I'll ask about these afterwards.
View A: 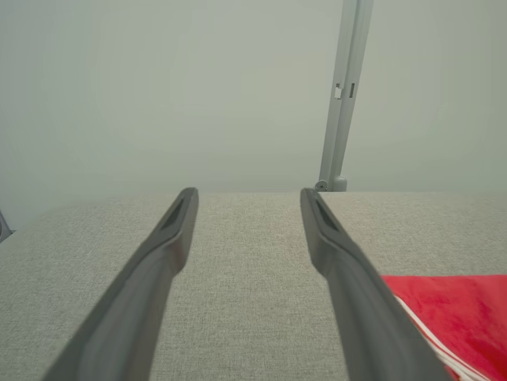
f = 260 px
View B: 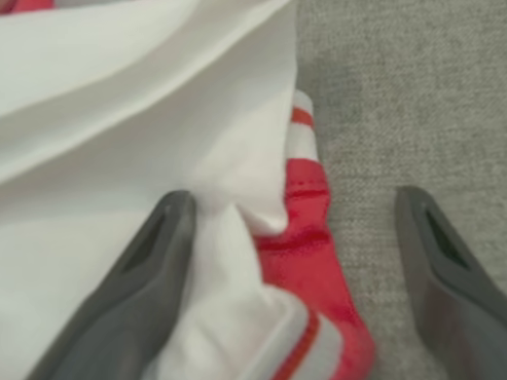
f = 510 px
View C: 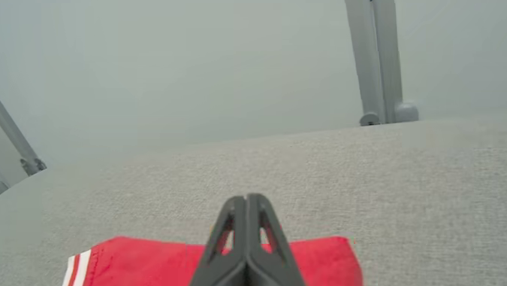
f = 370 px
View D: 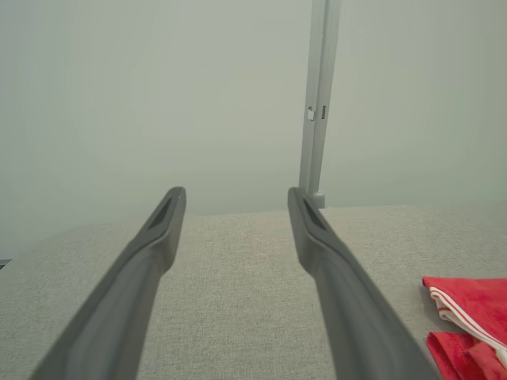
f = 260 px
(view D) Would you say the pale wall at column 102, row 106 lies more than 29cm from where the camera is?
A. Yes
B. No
A
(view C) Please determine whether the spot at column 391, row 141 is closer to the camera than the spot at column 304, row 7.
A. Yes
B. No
A
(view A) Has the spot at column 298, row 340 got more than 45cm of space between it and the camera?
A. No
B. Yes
A
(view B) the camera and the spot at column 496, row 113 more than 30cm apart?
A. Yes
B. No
B
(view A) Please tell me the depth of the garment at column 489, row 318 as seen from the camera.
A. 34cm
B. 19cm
B
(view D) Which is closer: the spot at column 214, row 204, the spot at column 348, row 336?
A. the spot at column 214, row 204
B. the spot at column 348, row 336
B
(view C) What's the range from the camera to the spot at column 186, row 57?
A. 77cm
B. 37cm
A
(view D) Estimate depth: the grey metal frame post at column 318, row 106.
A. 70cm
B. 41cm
A
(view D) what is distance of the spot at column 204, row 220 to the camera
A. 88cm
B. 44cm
B
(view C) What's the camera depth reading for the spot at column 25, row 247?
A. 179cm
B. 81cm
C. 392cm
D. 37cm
D
